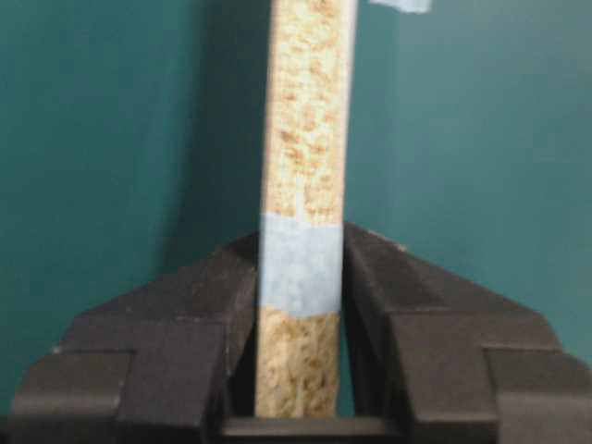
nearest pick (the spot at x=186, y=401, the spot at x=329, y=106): The spot at x=186, y=401.
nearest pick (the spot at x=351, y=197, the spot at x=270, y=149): The spot at x=270, y=149.
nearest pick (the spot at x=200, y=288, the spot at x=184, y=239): The spot at x=200, y=288.
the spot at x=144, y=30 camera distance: 19.7 centimeters.
